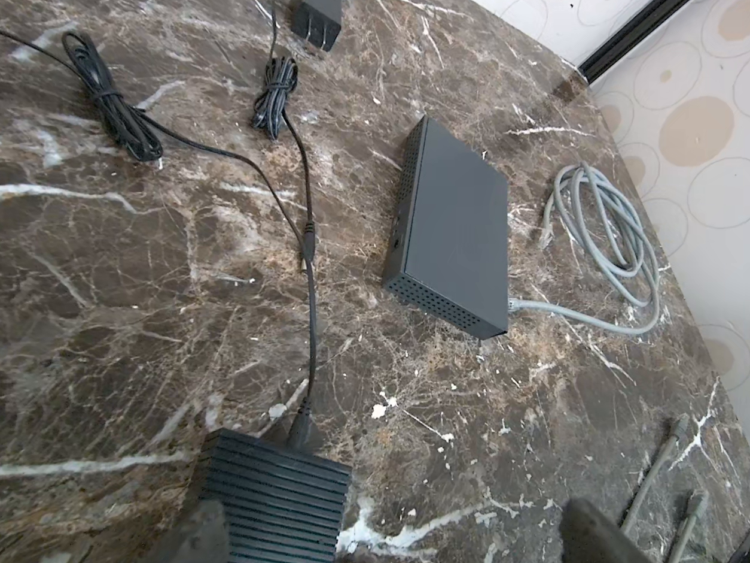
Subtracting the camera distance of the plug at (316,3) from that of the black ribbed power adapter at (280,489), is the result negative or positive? negative
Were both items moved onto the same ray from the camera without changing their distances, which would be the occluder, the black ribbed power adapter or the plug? the black ribbed power adapter
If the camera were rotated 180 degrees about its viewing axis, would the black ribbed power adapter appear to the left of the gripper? no
